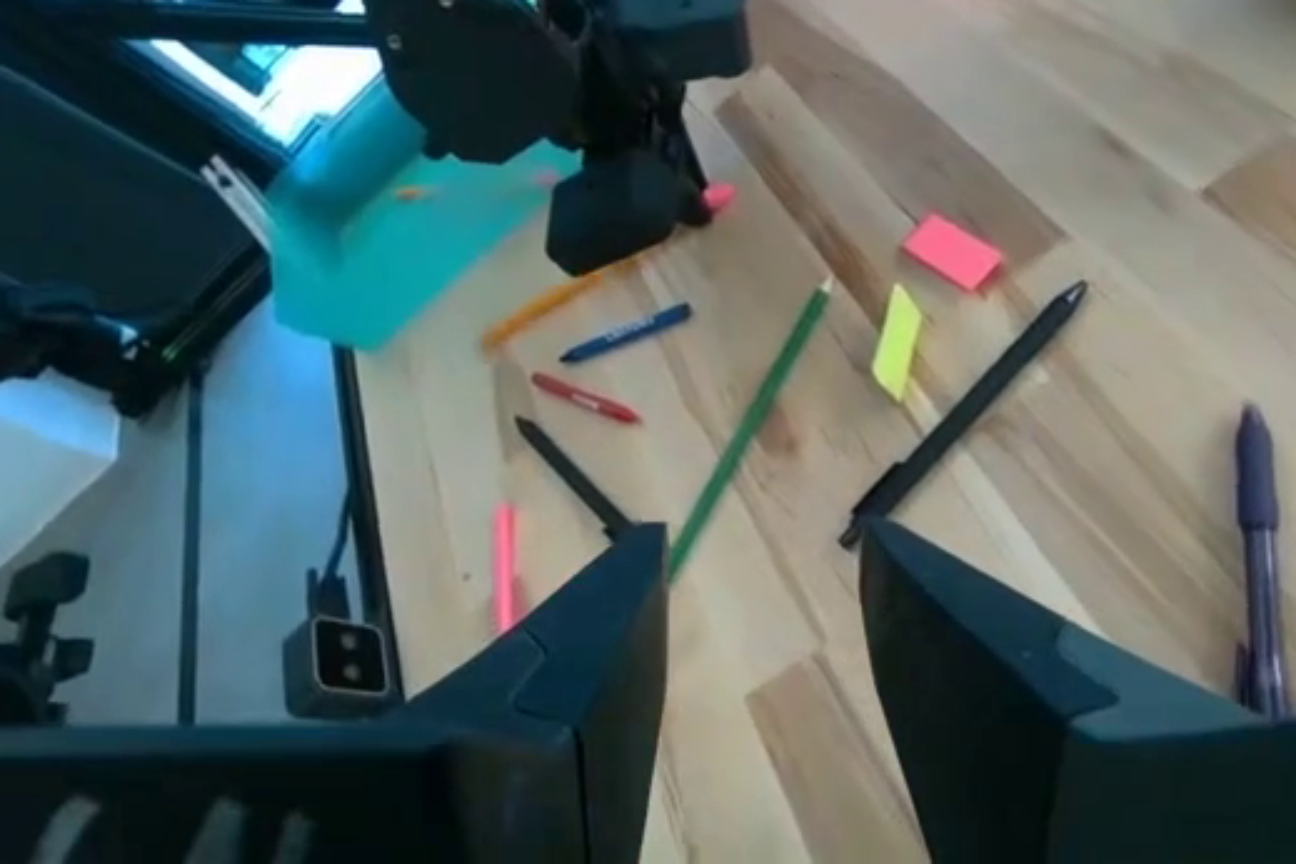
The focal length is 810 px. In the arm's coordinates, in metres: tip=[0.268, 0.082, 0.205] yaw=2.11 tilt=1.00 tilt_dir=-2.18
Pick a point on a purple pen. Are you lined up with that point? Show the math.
Purple pen: at (1254, 553)
Where the gripper would land if lowered straight down: (1086, 744)
Error right in the picture ≈ 0.064 m
Error up in the picture ≈ 0.053 m
Picture right, in the arm's axes = (cos(yaw), sin(yaw)) = (cos(2.11), sin(2.11)) = (-0.513, 0.858)
Picture up, in the arm's axes = (-sin(yaw), cos(yaw)) = (-0.858, -0.513)
Move = error right · picture right + error up · picture up = 0.064 · (-0.513, 0.858) + 0.053 · (-0.858, -0.513) = (-0.078, 0.028) m
Goal = tip + move = (0.268, 0.082) + (-0.078, 0.028) = (0.190, 0.110) m
Distance to move = √((-0.078)² + 0.028²) = 0.083 m
Lined up (within 0.02 m)? 0.083 ≥ 0.02, so no
